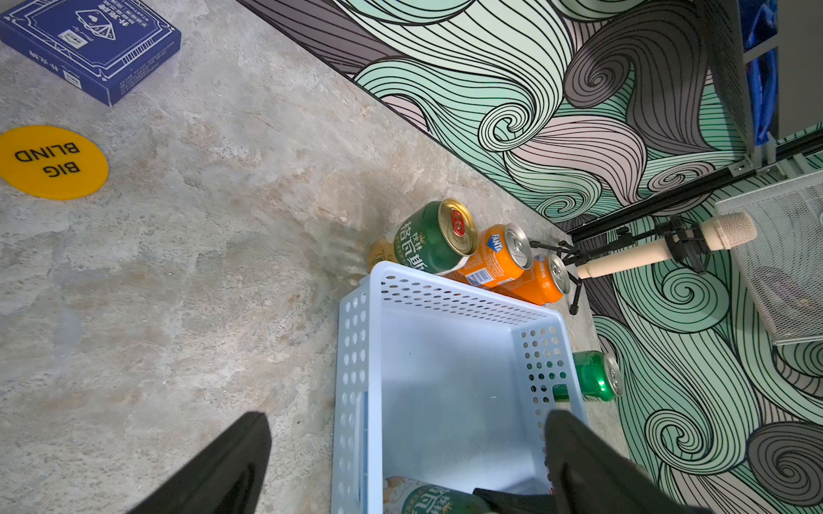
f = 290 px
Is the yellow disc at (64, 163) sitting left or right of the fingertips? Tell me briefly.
Hmm, left.
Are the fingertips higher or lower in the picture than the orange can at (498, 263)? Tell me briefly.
The fingertips are lower in the picture.
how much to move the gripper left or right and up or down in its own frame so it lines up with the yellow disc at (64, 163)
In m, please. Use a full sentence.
It's 0.229m to the left and 0.057m up in the gripper's frame.
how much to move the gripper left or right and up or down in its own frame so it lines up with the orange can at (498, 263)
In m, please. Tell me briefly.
The gripper should go 0.103m to the right and 0.058m down.
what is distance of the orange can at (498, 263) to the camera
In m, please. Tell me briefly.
The camera is 0.321m from the orange can at (498, 263).
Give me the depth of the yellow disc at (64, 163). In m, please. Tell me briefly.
Roughly 0.192m from the viewpoint.
